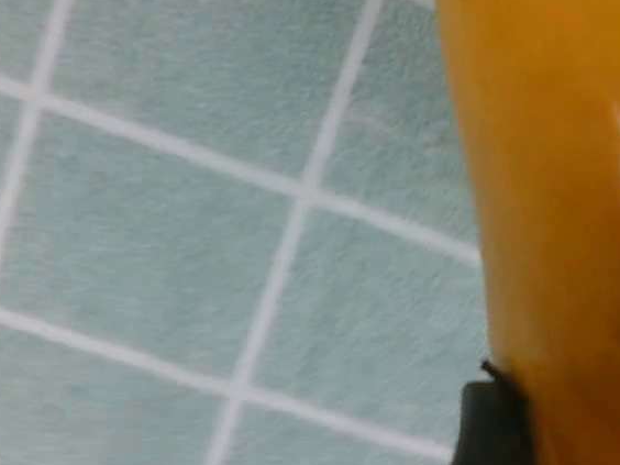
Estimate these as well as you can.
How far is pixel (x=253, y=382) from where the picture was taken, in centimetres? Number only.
17.5
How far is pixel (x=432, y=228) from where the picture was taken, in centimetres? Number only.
17.0
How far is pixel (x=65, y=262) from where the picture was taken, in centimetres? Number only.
17.1
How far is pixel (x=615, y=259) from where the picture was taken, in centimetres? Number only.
8.8
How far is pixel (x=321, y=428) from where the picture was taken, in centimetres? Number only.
17.7
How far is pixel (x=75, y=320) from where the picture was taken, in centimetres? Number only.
17.3
